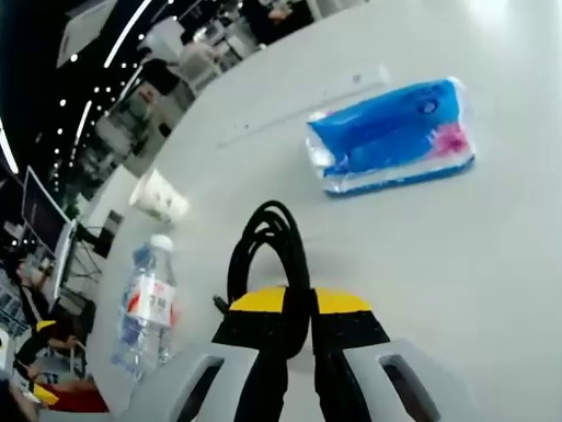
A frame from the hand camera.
depth diff the spot at pixel column 144, row 110 - the spot at pixel column 405, row 3 (cm) ... 368
nearer item, the spot at pixel column 216, row 275 vs the spot at pixel column 467, row 346 ... spot at pixel column 467, row 346
camera depth of the spot at pixel column 419, row 259 (cm) ... 13
depth at the spot at pixel column 263, row 64 (cm) ... 58
